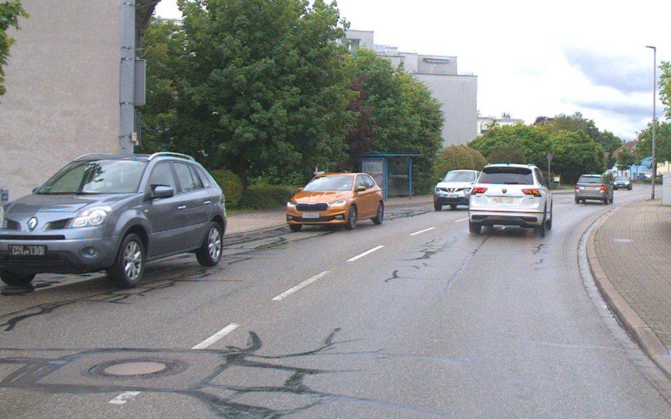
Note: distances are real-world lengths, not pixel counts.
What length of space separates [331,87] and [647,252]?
769 inches

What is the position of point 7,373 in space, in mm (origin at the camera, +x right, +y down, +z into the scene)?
(-2390, 1138, 6690)

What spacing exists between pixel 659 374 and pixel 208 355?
3581mm

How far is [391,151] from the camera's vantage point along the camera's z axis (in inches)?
1924

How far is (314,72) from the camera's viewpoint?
32982 millimetres

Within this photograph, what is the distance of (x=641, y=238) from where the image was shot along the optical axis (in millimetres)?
19470

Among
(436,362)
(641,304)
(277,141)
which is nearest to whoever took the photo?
(436,362)

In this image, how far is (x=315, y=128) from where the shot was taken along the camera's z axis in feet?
107

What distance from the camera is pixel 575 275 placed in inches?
517

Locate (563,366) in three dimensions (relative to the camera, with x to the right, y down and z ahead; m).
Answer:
(1.88, 1.24, 7.23)

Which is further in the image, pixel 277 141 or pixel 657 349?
pixel 277 141

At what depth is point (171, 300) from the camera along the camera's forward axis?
10281mm

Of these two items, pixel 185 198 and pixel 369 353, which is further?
pixel 185 198

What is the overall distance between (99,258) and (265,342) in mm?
4335

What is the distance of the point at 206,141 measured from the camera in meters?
32.6

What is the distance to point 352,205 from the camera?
22890 millimetres

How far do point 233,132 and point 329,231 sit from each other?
1172cm

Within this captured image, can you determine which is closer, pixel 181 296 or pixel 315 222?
pixel 181 296

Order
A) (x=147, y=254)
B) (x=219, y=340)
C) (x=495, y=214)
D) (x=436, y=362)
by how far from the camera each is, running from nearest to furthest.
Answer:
(x=436, y=362)
(x=219, y=340)
(x=147, y=254)
(x=495, y=214)

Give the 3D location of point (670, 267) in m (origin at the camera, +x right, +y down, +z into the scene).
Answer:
(5.32, 0.88, 13.75)

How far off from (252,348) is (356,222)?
15.6m

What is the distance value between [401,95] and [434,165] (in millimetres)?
7527

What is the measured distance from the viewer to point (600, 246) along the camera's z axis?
17.6m
